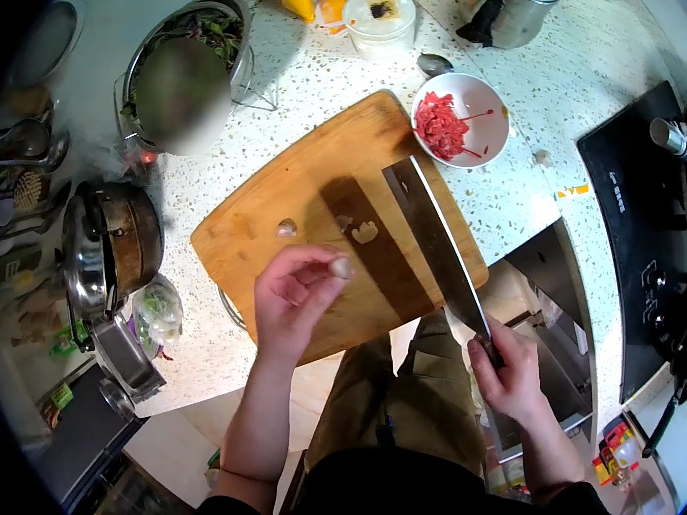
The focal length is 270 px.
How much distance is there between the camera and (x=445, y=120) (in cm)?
27.1

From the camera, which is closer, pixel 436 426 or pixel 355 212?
pixel 355 212

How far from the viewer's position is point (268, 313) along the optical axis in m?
0.240

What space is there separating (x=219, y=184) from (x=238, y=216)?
73 mm

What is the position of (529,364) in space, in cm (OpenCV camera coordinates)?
(17.9, 10.9, 19.8)

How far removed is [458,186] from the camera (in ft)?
1.033

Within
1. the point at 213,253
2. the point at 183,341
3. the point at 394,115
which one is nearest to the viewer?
the point at 394,115

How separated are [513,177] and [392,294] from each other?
0.237m

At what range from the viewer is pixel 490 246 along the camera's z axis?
32.7cm

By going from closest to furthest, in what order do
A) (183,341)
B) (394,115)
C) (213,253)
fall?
1. (394,115)
2. (213,253)
3. (183,341)

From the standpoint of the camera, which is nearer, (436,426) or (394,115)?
(394,115)

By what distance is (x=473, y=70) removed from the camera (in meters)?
0.260

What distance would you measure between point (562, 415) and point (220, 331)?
3.472 ft

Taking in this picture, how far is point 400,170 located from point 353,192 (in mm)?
66

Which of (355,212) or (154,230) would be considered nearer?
(355,212)

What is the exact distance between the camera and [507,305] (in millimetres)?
1100

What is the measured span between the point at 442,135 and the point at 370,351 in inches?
26.09

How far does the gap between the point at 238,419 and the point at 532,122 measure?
1.815ft

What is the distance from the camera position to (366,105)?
29.4 cm

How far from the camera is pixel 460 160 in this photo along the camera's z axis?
0.917ft

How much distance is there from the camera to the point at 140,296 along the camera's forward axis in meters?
0.427

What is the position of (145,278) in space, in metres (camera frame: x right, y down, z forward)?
(-0.409, 0.047, 0.429)

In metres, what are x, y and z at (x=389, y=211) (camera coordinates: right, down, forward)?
(0.057, -0.058, 0.328)
